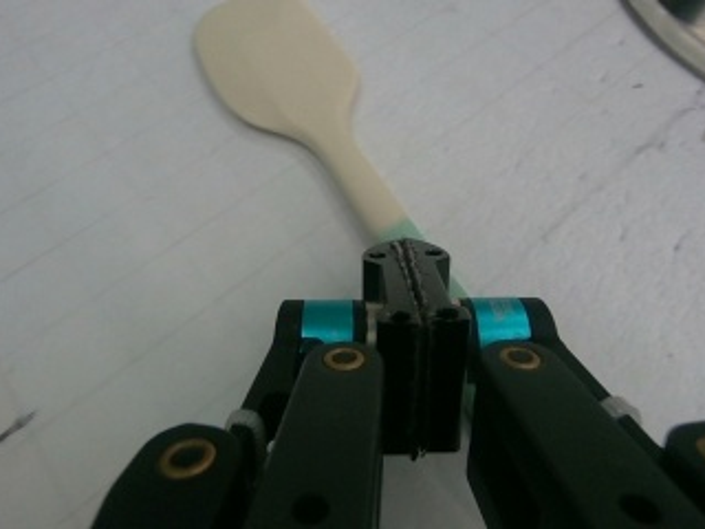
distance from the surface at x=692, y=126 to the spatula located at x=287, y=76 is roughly 12.0 cm
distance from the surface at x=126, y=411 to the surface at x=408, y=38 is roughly 13.5 cm
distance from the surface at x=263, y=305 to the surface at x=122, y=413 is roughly 3.8 cm
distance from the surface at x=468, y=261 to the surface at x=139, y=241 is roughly 8.3 cm
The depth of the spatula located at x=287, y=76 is 14.9 cm.
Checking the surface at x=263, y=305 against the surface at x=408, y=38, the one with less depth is the surface at x=263, y=305.
